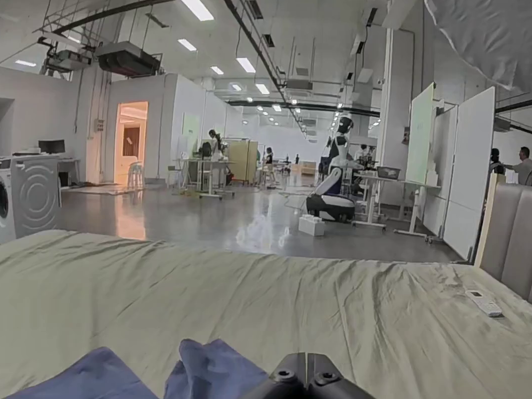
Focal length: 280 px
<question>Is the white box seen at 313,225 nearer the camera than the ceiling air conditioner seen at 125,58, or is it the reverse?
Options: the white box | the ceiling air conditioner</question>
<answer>the white box</answer>
